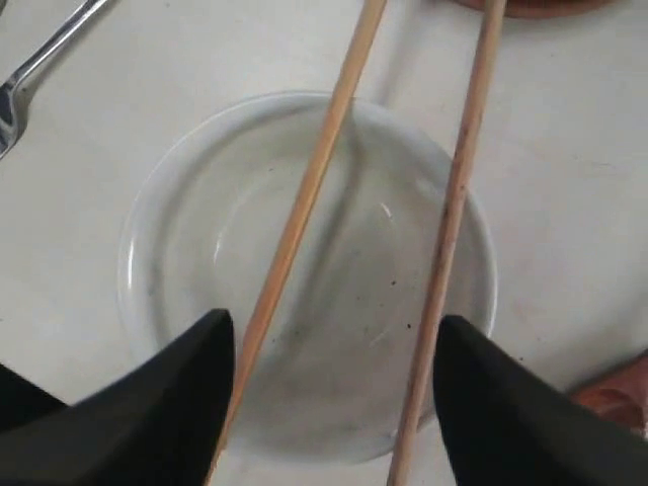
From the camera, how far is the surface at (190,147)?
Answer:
17.1 cm.
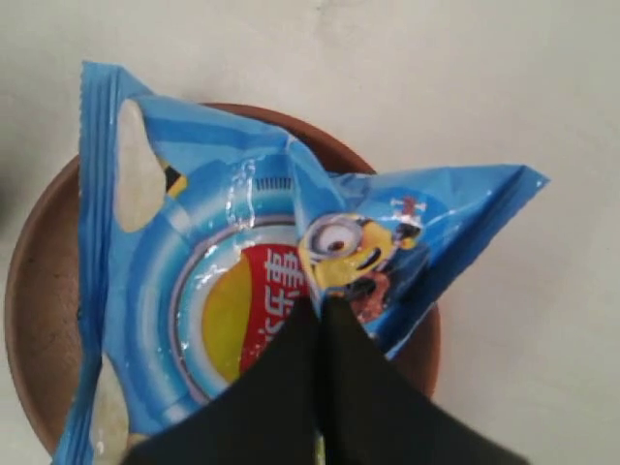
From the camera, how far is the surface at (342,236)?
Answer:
11.9 cm.
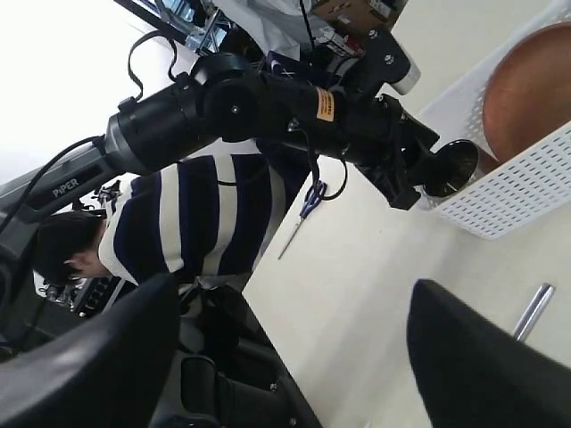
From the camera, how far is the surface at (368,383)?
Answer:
50.8 cm.
